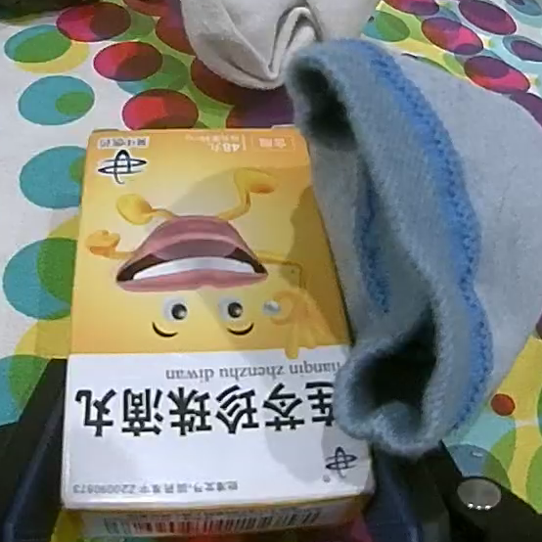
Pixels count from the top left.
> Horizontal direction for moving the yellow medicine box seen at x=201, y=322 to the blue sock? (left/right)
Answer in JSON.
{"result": "right"}
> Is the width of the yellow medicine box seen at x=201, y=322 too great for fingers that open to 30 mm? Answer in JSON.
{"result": true}
